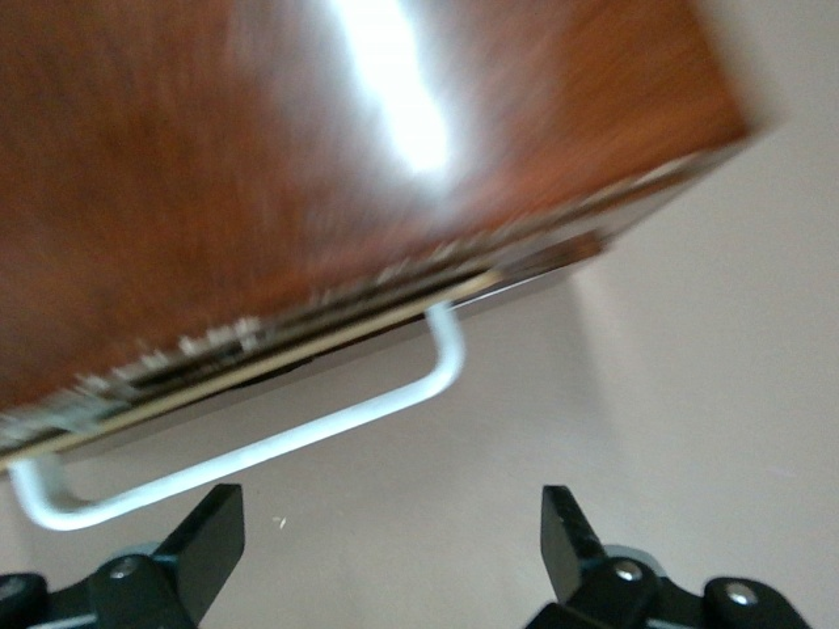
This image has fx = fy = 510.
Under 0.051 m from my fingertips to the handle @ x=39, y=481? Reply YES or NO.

NO.

